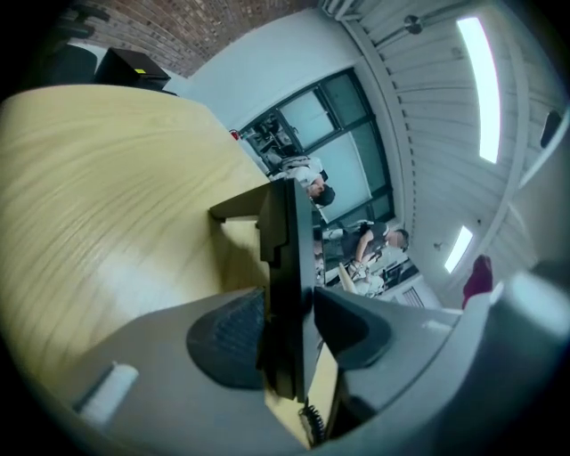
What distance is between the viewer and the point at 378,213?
2948 mm

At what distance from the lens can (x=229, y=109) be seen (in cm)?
135.2

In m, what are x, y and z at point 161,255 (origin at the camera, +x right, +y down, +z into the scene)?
(-0.084, 0.022, 0.071)

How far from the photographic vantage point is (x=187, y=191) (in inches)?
4.76

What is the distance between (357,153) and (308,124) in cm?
104.8

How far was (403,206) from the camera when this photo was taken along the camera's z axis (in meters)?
2.440

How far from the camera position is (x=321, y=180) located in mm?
1255

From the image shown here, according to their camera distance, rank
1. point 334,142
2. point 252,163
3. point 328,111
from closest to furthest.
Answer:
point 252,163 → point 328,111 → point 334,142

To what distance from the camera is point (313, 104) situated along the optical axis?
5.399 feet

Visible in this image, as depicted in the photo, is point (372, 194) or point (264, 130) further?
point (372, 194)

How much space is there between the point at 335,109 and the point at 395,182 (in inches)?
73.59

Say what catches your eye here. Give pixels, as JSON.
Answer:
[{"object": "black coiled cord", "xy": [308, 426]}]

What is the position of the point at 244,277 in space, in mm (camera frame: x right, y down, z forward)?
(-44, 58, 135)

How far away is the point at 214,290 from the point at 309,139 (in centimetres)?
240.3

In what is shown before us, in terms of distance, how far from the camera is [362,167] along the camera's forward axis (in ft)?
7.521

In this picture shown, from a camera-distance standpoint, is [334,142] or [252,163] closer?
[252,163]

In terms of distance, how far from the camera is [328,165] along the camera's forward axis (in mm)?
2233

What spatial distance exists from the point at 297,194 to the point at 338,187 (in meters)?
2.706
